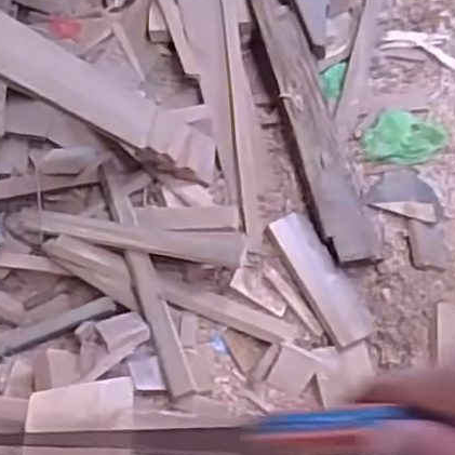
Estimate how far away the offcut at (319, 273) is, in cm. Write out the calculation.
Edges: (283, 216), (359, 342)
Actual span ≈ 25.4 cm
Span in the image = √((359 − 283)² + (342 − 216)²) = 147 px
Focal length ≈ 680 px
Distance = focal length × actual span ÷ span in the image = 680 × 25.4 ÷ 147 = 117.5 cm
